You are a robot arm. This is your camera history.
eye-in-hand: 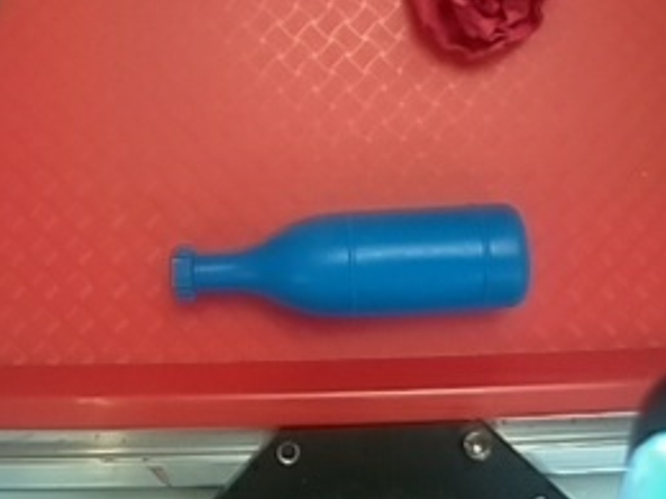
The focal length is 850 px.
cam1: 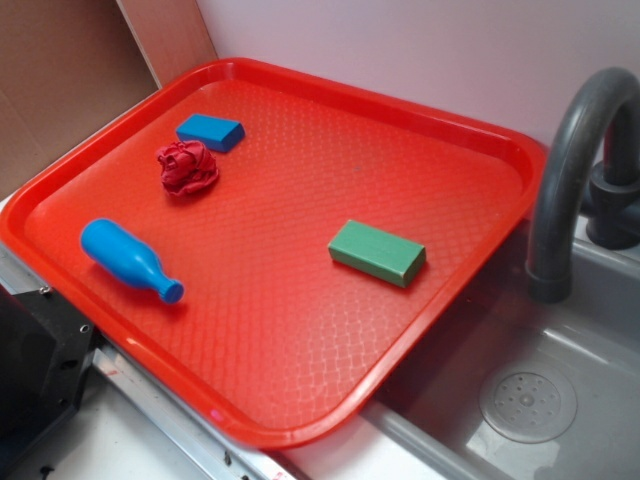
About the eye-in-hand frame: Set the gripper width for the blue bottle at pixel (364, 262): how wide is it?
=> ~3.2 centimetres
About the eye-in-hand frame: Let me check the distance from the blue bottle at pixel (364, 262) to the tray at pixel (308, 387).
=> ~4.6 centimetres
